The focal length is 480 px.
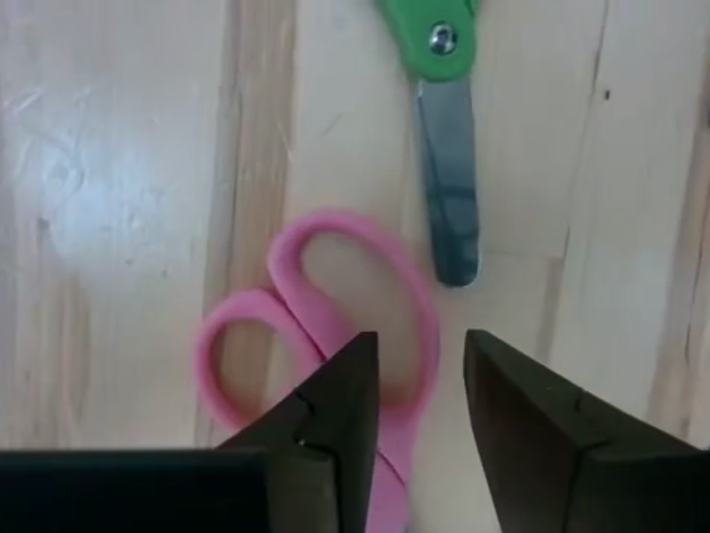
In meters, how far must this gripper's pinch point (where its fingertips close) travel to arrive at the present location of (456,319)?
0.019

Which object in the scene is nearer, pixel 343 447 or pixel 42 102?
pixel 343 447

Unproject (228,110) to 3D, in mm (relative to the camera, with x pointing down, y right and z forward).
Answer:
(-36, -29, 112)

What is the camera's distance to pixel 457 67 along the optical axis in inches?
4.41

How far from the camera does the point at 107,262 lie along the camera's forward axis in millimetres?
111

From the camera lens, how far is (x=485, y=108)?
120 mm

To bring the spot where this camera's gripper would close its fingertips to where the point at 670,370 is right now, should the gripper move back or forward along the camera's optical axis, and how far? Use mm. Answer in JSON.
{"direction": "forward", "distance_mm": 26}

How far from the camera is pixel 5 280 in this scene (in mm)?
110

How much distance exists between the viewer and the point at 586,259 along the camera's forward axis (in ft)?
0.417

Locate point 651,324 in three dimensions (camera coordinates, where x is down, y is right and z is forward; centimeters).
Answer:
(1.7, 8.5, 13.2)

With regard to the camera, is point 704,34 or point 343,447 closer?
point 343,447

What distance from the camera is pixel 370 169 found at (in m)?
0.117

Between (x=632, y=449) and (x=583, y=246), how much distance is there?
82 millimetres

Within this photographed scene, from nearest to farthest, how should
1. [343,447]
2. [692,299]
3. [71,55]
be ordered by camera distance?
[343,447], [71,55], [692,299]

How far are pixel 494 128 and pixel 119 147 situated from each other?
3.52 inches

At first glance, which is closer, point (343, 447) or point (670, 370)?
point (343, 447)

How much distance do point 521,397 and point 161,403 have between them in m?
0.083

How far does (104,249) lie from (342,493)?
0.081m

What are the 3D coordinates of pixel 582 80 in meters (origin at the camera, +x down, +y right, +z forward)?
(-0.049, 0.060, 0.123)

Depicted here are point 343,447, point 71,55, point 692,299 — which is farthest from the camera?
point 692,299

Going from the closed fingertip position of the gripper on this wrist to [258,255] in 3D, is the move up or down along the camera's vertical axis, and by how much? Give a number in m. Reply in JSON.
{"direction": "up", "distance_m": 0.023}

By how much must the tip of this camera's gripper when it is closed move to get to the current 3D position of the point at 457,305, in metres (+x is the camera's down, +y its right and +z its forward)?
(-0.010, 0.010, 0.014)

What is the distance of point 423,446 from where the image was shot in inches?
4.91

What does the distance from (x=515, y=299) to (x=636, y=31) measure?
0.079m

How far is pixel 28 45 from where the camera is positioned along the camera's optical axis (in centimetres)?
10.6

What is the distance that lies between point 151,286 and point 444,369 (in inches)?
2.92

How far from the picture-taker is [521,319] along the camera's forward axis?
0.126 metres
